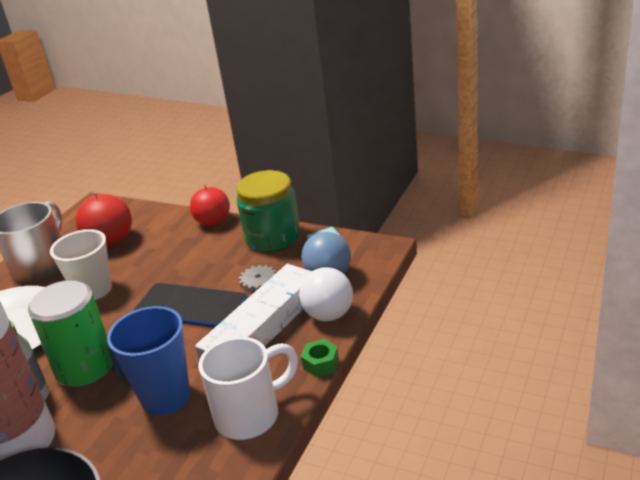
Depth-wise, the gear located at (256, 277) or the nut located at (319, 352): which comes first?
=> The nut.
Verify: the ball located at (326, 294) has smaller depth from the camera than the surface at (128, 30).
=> Yep.
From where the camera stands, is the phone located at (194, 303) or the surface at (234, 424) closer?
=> The surface at (234, 424).
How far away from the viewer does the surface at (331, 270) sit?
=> 95.0 centimetres.
